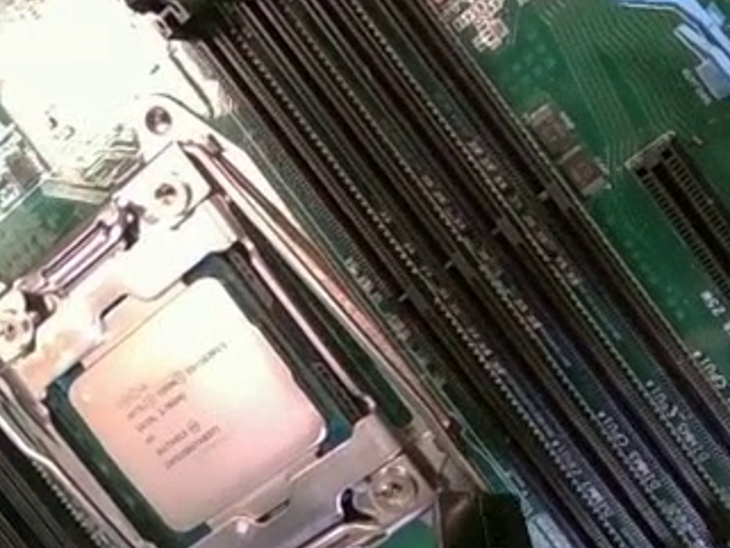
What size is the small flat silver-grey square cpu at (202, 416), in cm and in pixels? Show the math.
Physical span ≈ 3.7 cm
Opposite edges: (136, 330), (255, 486)
Span in pixels = √((255 − 136)² + (486 − 330)²) = 196 px
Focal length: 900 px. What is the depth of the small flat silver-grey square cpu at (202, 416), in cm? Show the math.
Distance from the camera = focal length × physical span / span in pixels = 900 × 3.7 / 196 = 17.0 cm
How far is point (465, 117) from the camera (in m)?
0.151
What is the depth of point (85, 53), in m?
0.168
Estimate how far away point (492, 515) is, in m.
0.141
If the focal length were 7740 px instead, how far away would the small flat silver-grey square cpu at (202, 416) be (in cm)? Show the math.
Distance from the camera = focal length × physical span / span in pixels = 7740 × 3.7 / 196 = 146.1 cm
